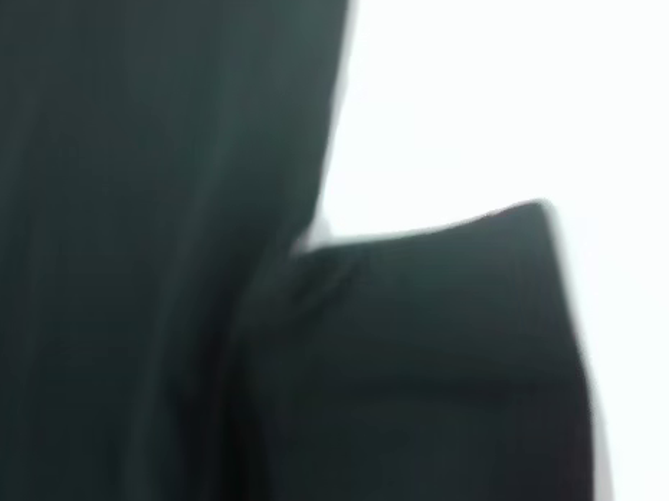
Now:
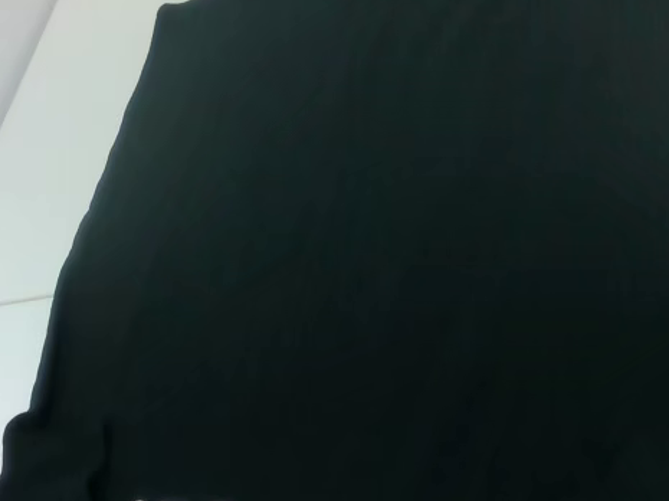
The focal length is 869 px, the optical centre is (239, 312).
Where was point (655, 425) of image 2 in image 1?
[183, 197]
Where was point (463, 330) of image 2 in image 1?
[9, 150]
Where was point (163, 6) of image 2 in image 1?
out of view
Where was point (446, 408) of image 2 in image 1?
[1, 237]
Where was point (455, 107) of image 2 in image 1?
out of view
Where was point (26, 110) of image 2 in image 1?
out of view
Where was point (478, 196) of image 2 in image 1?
[10, 5]
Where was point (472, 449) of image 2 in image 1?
[27, 272]
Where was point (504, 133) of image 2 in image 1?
out of view
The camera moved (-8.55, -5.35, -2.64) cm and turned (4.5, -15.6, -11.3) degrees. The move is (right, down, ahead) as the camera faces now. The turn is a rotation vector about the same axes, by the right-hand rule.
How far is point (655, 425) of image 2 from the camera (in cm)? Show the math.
Match in image 1: (183, 197)
Lens distortion: small
With the camera's turn undone = (183, 197) rotated by (-4.5, 15.6, 11.3) degrees = (438, 279)
Parallax in x = 438 − 655 = -217 px
Pixels from centre = 438 − 239 = 199 px
Depth = (focal length × move right − pixels from centre × move ahead) / parallax = (869 × (-8.55) − 199 × (-2.64)) / (-217) = (-7429.95 − (-525.36)) / (-217) = -6904.59 / (-217) = 31.8 cm
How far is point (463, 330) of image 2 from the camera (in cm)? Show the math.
Match in image 1: (9, 150)
Lens distortion: small
With the camera's turn undone = (9, 150) rotated by (-4.5, 15.6, 11.3) degrees = (278, 206)
Parallax in x = 278 − 463 = -185 px
Pixels from centre = 278 − 239 = 39 px
Depth = (focal length × move right − pixels from centre × move ahead) / parallax = (869 × (-8.55) − 39 × (-2.64)) / (-185) = (-7429.95 − (-102.96)) / (-185) = -7326.99 / (-185) = 39.6 cm
